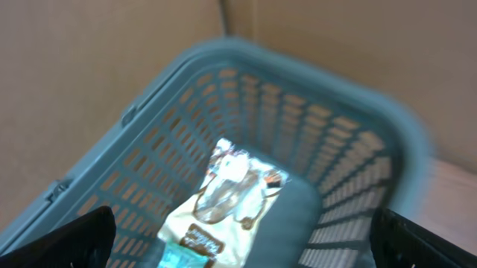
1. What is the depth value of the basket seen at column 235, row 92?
36.1 cm
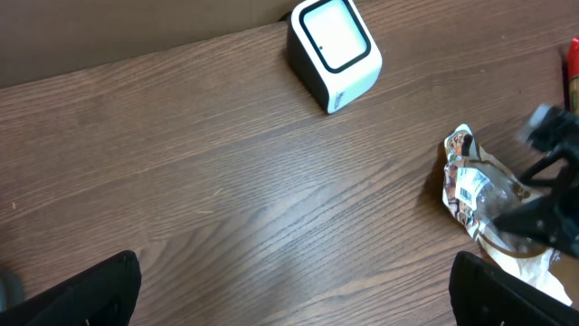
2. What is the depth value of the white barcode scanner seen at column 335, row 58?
35.2 cm
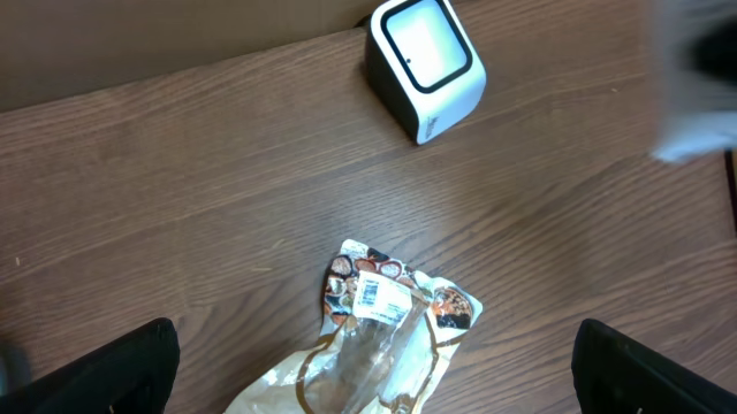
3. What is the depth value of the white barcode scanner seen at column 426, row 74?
35.2 cm
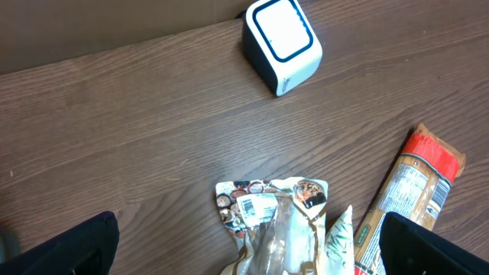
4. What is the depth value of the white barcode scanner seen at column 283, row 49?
35.1 cm
